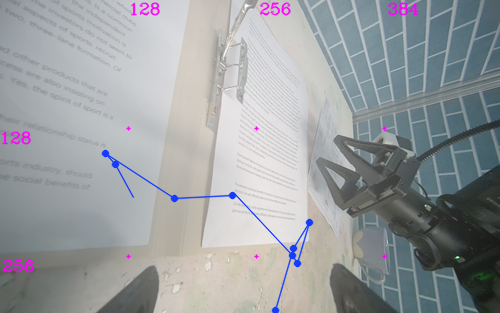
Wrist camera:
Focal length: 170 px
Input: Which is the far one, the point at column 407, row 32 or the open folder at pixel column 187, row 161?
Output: the point at column 407, row 32
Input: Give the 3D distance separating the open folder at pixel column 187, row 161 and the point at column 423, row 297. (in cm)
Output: 82.2 cm
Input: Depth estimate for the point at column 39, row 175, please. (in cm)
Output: 8.9 cm
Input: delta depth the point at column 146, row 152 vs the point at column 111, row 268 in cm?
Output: 2.1 cm
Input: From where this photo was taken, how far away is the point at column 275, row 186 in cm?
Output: 24.8 cm
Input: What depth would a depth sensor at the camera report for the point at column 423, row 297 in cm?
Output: 54.5 cm
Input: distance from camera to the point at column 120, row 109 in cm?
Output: 11.8 cm
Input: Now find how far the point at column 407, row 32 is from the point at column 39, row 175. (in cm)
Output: 74.3 cm
